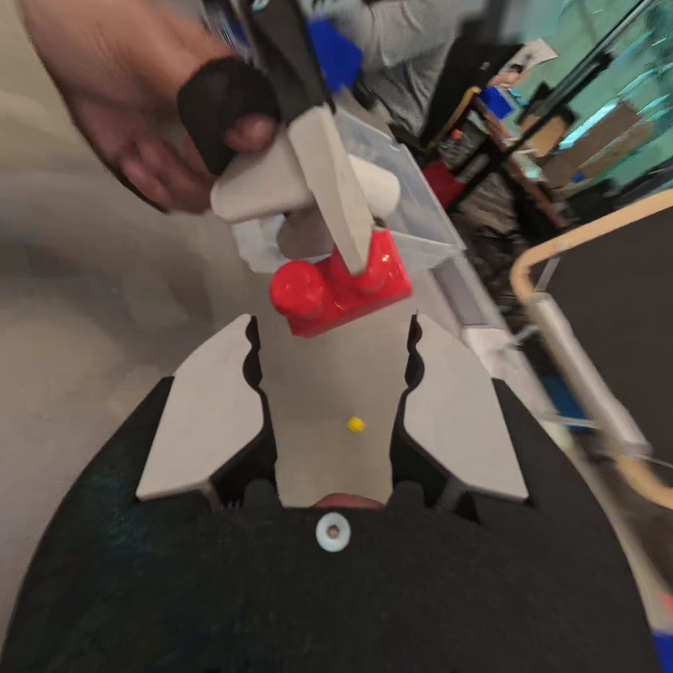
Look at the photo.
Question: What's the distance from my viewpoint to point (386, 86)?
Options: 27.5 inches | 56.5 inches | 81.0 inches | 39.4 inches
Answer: 39.4 inches

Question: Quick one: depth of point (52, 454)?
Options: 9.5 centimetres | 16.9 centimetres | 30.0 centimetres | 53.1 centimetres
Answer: 16.9 centimetres

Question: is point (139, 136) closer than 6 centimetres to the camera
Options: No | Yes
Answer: No

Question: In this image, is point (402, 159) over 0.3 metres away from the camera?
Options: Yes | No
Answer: Yes

